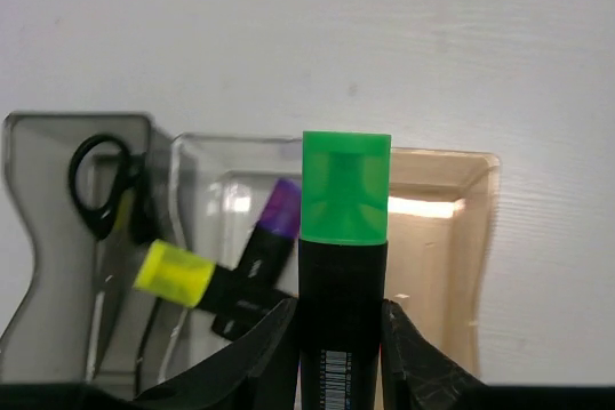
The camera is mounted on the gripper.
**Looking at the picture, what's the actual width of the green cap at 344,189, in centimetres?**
2.4 cm

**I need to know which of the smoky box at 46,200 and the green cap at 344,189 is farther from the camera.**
the smoky box

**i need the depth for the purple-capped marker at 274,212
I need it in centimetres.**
27.1 cm

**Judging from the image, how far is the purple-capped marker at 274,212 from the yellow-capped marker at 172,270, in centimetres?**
7.0 cm

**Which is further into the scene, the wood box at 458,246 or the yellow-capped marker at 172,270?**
the wood box

